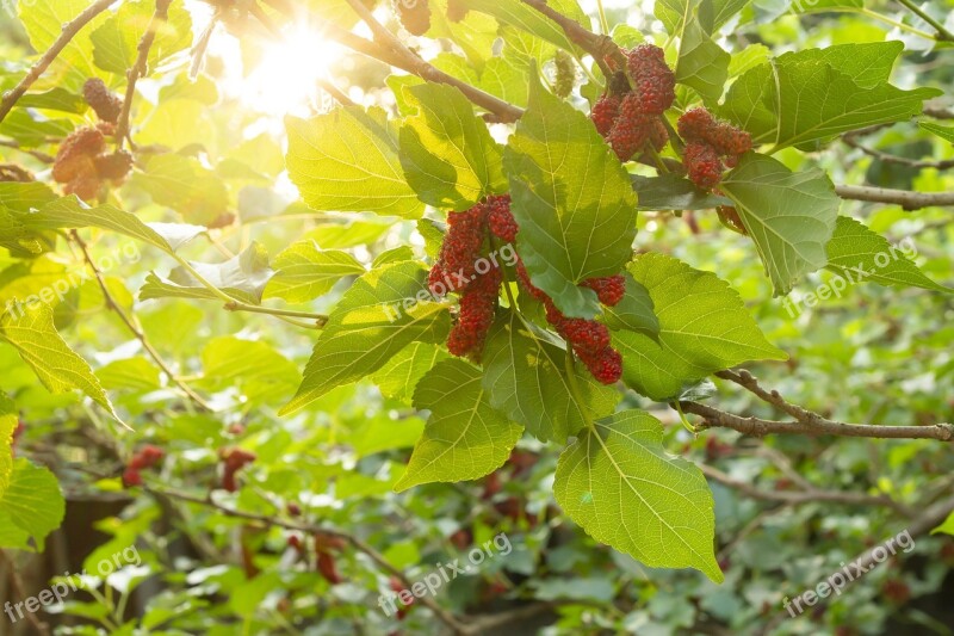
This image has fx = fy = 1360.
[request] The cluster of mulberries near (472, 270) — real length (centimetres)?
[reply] 4.6
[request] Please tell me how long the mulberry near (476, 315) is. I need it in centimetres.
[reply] 2.8
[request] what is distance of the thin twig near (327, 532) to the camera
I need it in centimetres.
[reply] 72.2
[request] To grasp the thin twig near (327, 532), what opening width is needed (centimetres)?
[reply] 0.4
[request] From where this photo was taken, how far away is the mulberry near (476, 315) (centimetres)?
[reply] 40.6
